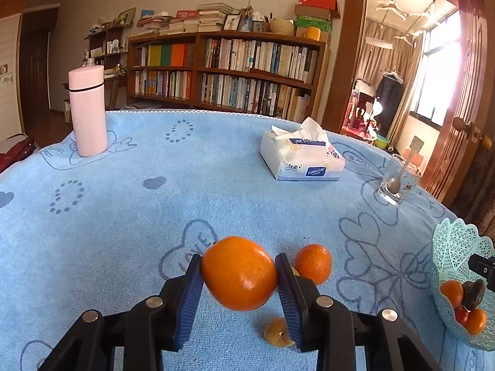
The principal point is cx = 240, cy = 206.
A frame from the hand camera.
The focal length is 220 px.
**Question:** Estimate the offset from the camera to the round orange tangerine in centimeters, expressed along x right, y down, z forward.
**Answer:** (0.0, 3.3, 10.1)

